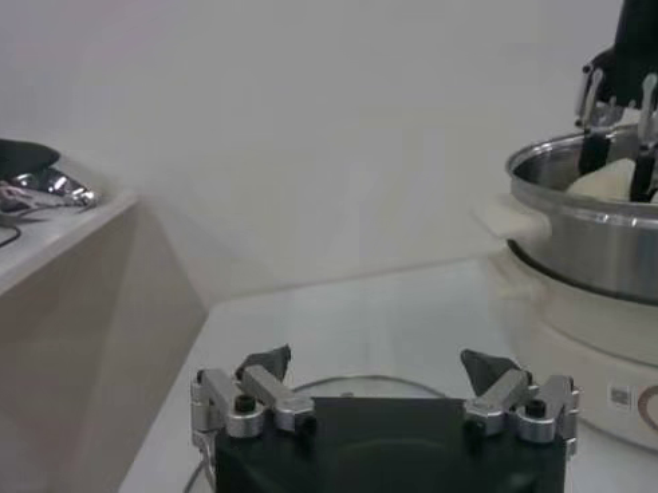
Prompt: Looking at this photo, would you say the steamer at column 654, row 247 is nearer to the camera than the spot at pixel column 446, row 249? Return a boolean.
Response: True

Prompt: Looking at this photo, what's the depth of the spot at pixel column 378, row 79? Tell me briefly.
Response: 61.2 centimetres, roughly.

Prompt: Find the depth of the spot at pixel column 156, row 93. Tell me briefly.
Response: 62.8 centimetres, roughly.

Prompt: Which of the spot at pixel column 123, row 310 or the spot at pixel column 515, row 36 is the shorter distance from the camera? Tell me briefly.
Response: The spot at pixel column 515, row 36 is closest.

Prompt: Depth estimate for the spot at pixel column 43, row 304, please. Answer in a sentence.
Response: The camera is 75.7 centimetres from the spot at pixel column 43, row 304.

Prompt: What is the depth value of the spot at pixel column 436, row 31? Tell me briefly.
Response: The depth is 58.5 centimetres.

